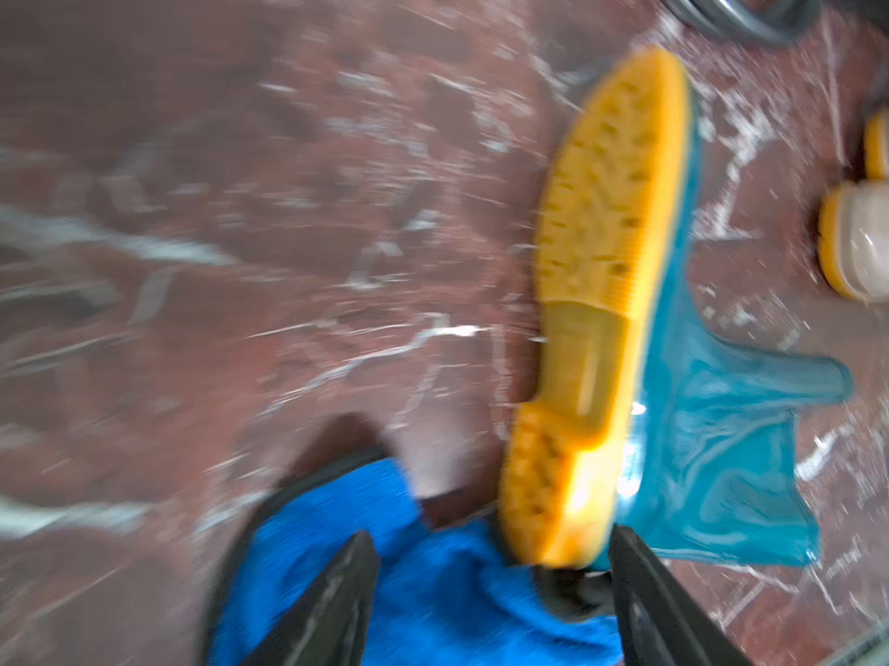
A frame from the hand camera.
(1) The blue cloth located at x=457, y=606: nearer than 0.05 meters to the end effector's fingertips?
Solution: No.
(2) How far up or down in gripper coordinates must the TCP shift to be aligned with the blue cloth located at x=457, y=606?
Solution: Down 0.087 meters.
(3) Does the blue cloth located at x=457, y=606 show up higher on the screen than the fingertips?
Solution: No.
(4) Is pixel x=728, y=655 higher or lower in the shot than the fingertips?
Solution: Lower.
